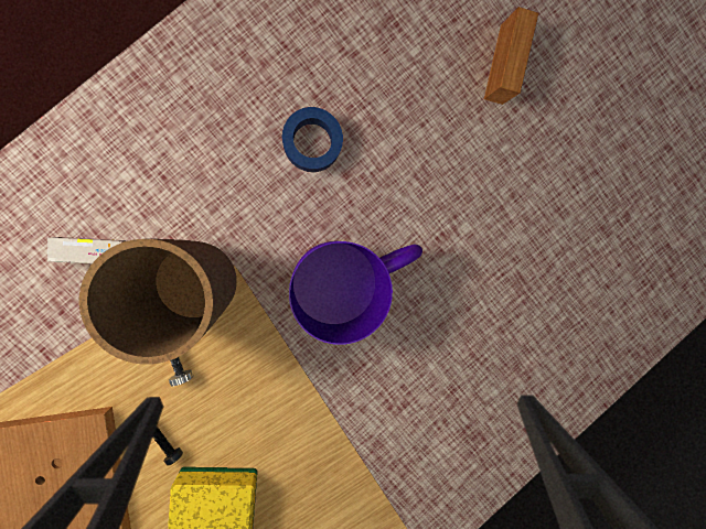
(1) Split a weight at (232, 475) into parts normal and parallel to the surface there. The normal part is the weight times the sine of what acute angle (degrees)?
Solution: 1 deg
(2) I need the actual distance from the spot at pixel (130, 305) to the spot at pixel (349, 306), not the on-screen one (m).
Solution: 0.171 m
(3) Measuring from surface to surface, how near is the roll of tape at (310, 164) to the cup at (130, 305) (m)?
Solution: 0.095 m
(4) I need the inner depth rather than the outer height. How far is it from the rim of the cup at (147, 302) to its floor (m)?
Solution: 0.102 m
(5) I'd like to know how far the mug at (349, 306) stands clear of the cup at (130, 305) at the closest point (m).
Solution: 0.044 m
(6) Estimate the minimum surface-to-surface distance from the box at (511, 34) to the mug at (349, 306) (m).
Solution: 0.147 m
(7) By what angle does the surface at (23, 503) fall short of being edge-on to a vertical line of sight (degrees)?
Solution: 90 deg
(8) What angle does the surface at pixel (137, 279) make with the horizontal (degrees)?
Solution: 88 deg
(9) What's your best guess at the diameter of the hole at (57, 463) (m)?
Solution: 0.009 m
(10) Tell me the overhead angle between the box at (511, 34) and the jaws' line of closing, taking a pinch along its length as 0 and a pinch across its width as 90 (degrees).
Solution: 78 deg
